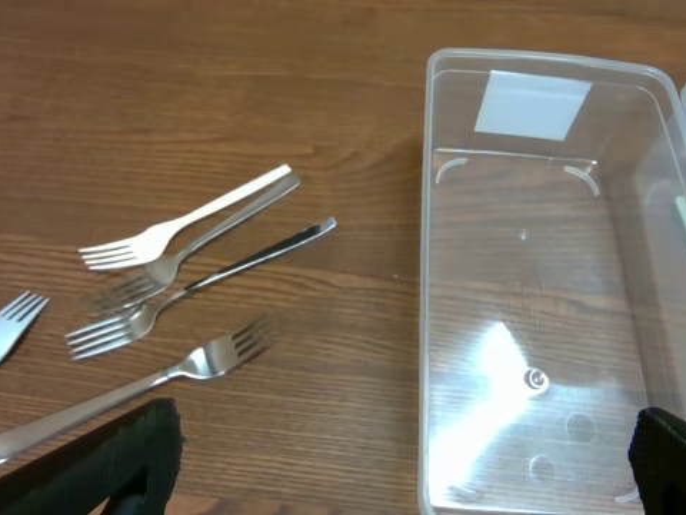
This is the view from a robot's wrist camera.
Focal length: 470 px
Compared with the jaws, the white plastic fork at 139,249 is off to the left.
Distance from the fingertips to the metal fork at 215,358: 10.2 inches.
